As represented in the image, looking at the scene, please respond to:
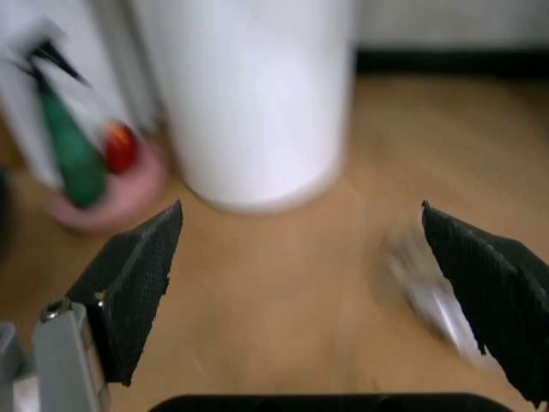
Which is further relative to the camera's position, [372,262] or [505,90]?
[505,90]

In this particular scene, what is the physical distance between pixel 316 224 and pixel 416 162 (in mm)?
221

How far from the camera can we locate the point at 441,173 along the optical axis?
48.1cm

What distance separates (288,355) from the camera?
318 millimetres

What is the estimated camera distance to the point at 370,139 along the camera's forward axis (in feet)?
1.871

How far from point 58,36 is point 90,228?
277mm

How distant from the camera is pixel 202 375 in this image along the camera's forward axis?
31.3 centimetres

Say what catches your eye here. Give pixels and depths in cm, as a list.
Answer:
- tissue (429, 297): 30.3 cm

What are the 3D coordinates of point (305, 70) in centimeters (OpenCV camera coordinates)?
(4.8, -14.7, 39.6)

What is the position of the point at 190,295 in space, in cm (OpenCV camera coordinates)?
(-11.2, 8.9, 38.2)

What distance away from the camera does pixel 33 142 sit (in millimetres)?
548

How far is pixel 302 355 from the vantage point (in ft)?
1.034

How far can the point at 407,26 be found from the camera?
73.6 cm

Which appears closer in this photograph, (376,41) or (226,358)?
(226,358)

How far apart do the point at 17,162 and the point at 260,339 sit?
2.303ft

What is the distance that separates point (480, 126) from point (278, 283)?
0.492 m

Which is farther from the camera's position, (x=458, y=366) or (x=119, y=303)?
(x=458, y=366)

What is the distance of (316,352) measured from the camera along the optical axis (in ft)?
1.037
